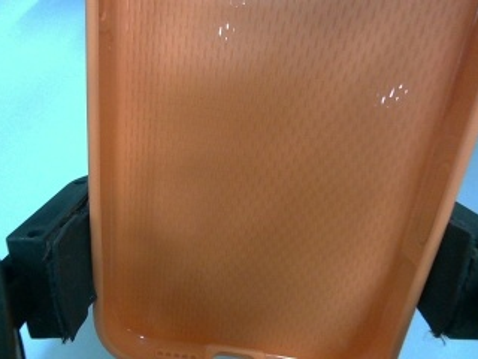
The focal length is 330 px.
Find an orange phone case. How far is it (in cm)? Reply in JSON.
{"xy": [287, 112], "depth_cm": 6.7}
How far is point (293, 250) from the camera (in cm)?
7.3
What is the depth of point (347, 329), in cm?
7.9
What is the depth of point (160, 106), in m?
0.070
